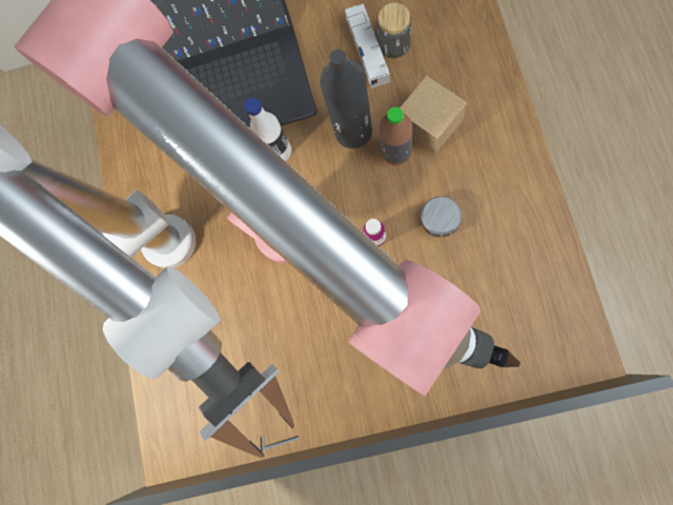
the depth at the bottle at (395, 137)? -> About 110 centimeters
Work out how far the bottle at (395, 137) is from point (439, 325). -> About 59 centimeters
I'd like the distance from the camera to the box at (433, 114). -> About 116 centimeters
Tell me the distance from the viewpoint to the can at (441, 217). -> About 116 centimeters
